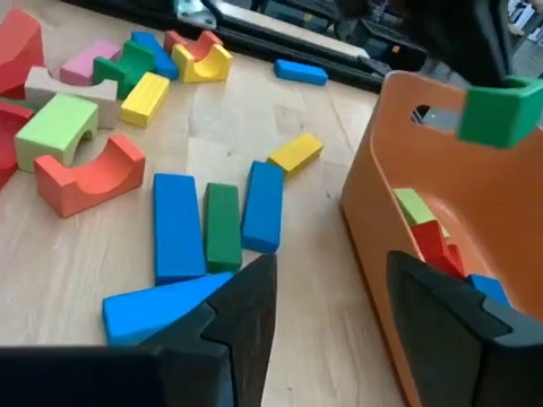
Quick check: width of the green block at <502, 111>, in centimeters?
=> I'd say 4.4 cm.
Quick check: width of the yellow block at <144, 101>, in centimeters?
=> I'd say 2.7 cm.
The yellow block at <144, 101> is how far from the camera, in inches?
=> About 12.6 in.
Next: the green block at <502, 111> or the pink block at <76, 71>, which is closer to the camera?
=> Looks like the green block.
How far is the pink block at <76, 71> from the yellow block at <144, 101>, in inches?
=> Close to 2.4 in.
